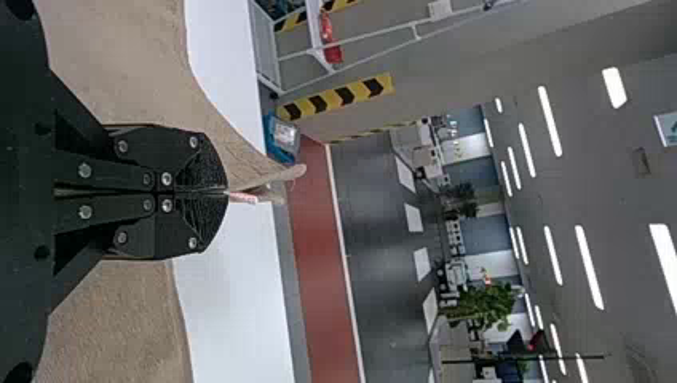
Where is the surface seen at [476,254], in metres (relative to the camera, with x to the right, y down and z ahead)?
(5.620, 2.730, 14.627)

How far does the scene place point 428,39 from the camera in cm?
201.3

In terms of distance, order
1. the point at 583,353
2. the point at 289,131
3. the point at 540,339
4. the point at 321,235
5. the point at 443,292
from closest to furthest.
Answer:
the point at 289,131
the point at 321,235
the point at 540,339
the point at 583,353
the point at 443,292

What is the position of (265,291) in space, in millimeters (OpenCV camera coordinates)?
(-101, 131, 448)

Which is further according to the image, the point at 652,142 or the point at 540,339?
the point at 540,339

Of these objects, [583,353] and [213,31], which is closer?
[213,31]

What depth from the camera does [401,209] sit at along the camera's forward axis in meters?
6.252

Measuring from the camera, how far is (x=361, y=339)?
3121 millimetres

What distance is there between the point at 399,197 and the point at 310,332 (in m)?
4.408

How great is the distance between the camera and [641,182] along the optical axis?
3.333 meters

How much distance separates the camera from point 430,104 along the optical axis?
2.498 m

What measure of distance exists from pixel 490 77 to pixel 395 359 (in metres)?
3.188

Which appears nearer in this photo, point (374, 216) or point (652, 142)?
point (652, 142)

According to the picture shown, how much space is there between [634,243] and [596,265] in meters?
1.560

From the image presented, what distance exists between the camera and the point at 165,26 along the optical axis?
0.355 metres

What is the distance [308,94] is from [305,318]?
1465mm

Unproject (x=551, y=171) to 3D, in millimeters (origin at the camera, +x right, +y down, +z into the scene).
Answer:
(3900, -348, 6461)

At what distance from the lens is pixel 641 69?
2931 millimetres

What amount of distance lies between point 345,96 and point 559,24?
4.007 ft

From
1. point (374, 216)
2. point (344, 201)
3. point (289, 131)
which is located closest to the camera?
point (289, 131)

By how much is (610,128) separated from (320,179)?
3.233 meters

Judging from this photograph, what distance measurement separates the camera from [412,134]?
24.521 feet

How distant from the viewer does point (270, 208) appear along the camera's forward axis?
1.631 ft
